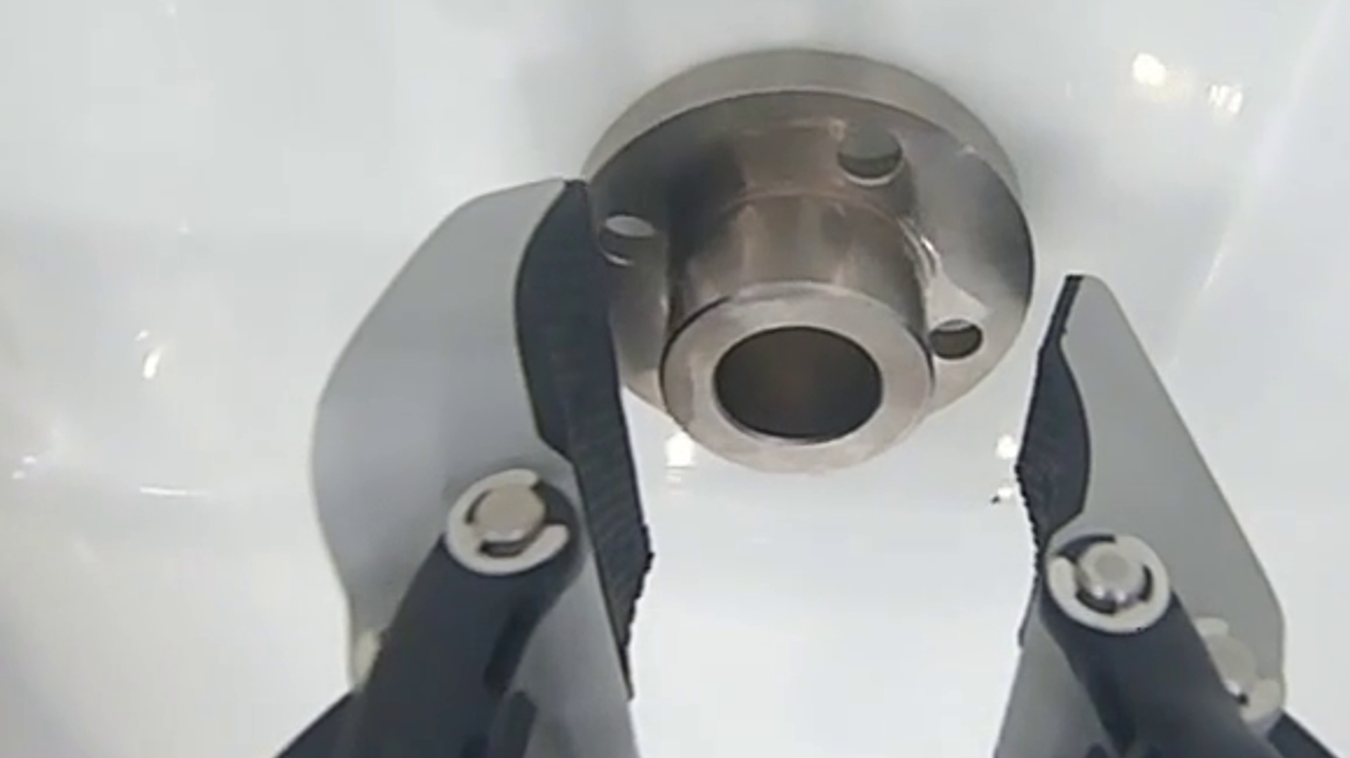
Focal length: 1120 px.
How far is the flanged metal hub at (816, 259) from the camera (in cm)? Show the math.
Physical span ≈ 4.8 cm
Endpoints: (774, 50), (858, 464)
Span in pixels = √((858 − 774)² + (464 − 50)²) = 422 px
Depth = focal length × physical span / span in pixels = 1120 × 4.8 / 422 = 12.7 cm
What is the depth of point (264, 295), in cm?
14.2
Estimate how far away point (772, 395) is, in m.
0.127
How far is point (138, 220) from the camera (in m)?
0.134
